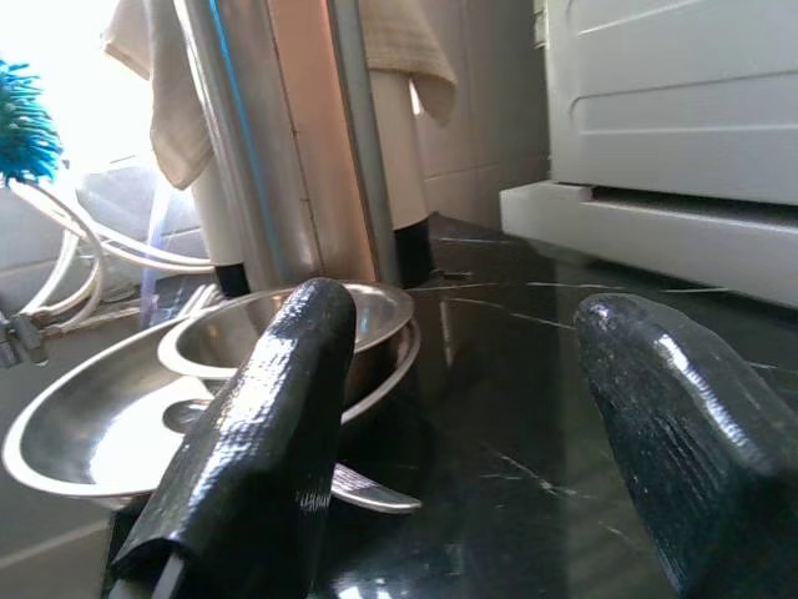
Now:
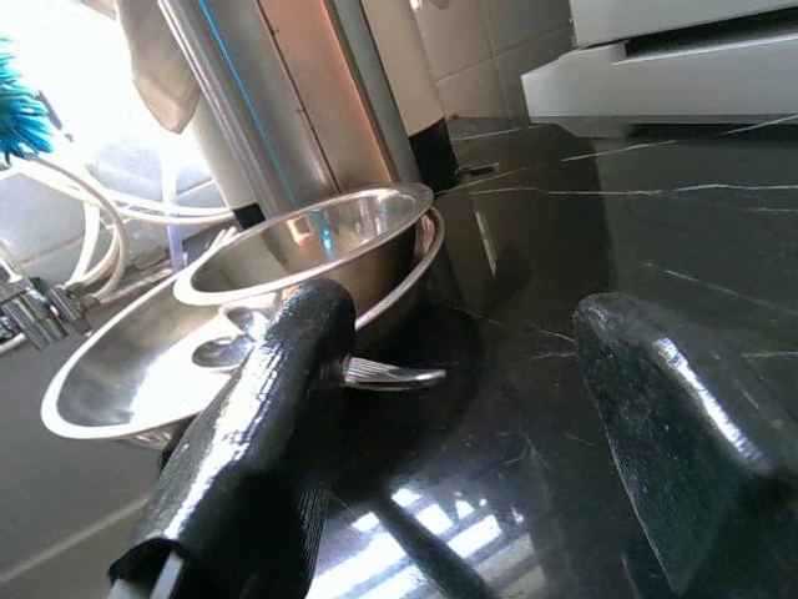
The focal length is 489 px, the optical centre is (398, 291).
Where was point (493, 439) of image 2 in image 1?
[439, 549]
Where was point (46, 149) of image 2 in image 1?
[48, 179]
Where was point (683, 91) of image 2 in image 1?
[636, 242]
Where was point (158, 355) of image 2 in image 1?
[124, 405]
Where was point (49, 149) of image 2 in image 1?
[51, 179]
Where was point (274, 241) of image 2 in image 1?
[258, 314]
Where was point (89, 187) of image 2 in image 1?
[77, 218]
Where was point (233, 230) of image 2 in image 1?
[213, 287]
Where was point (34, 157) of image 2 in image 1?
[32, 184]
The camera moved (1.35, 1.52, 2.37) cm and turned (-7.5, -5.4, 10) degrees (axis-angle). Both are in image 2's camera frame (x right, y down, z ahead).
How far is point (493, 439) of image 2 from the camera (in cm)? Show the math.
Match in image 1: (439, 549)
Lens distortion: small
With the camera's turn undone = (439, 549) rotated by (7.5, 5.4, -10) degrees = (519, 461)
Disparity in x = 519 - 493 = 26 px
Pixels from centre = 519 - 398 = 121 px
Depth = (focal length * move right - pixels from centre * move ahead) / disparity = (489 * 1.35 - 121 * 2.37) / 26 = (660.15 - 286.77) / 26 = 373.38 / 26 = 14.4 cm
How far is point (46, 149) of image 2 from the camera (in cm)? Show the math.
Match in image 1: (48, 179)
Lens distortion: small
With the camera's turn undone = (48, 179) rotated by (7.5, 5.4, -10) degrees = (86, 177)
Disparity in x = 86 - 46 = 40 px
Pixels from centre = 86 - 398 = -312 px
Depth = (focal length * move right - pixels from centre * move ahead) / disparity = (489 * 1.35 - (-312) * 2.37) / 40 = (660.15 - (-739.44)) / 40 = 1399.59 / 40 = 35.0 cm
